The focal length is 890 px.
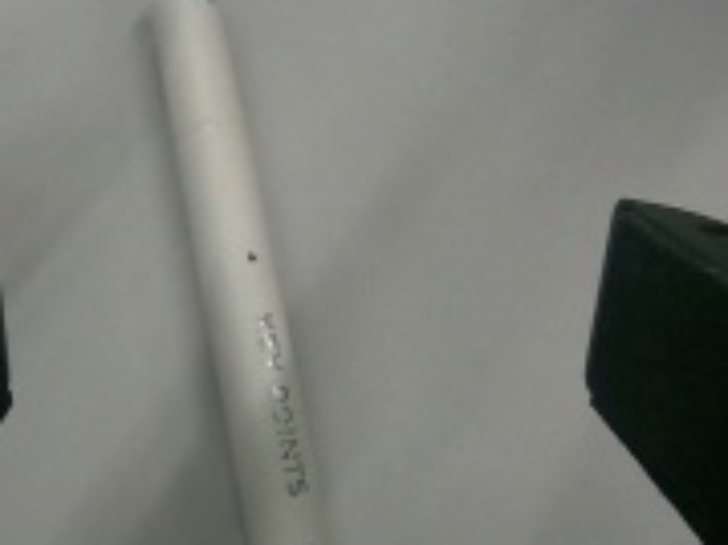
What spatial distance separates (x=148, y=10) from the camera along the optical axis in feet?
0.543

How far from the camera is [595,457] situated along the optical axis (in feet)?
0.532

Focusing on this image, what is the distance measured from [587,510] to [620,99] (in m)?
0.081

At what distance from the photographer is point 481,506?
154 mm

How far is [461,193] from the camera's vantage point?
17.1 centimetres

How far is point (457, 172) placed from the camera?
6.77 inches

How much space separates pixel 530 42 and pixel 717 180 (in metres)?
0.046

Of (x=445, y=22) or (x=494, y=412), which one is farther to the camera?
(x=445, y=22)

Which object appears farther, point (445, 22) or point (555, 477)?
point (445, 22)

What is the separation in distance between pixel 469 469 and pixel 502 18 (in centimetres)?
9.0

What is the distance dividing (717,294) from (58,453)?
0.329 feet

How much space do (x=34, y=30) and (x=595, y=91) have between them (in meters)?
0.110

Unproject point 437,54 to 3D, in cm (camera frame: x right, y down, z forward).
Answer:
(1.4, -4.3, 17.8)

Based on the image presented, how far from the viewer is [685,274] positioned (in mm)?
94

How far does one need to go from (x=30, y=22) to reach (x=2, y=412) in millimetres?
90

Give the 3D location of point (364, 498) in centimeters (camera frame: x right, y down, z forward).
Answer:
(0.0, 3.8, 14.9)

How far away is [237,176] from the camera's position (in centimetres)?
14.9

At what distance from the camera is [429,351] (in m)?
0.160

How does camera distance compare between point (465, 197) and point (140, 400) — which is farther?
point (465, 197)

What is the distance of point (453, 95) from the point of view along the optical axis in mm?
177

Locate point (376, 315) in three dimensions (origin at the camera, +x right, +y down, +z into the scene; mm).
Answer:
(2, 8, 160)
